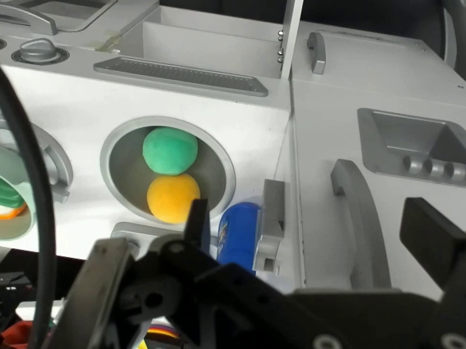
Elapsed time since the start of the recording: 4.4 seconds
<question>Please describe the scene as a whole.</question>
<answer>A white toy kitchen with grey handles and fittings is viewed from a wrist-mounted or hand-held camera. A green and a yellow-orange round object rest in a round grey basin, and a blue object lies nearby. Dark gripper parts and a black cable occupy the foreground.</answer>
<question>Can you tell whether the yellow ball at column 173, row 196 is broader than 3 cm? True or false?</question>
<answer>True.</answer>
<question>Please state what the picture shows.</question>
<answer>The picture shows a white and grey toy kitchen with two round objects, one green and one yellow-orange, in a round grey basin, seen past a dark gripper.</answer>
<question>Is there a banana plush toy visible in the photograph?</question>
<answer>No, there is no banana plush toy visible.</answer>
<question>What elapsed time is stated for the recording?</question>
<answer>4.4 seconds</answer>
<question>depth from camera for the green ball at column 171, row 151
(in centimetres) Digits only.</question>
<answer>41.5</answer>
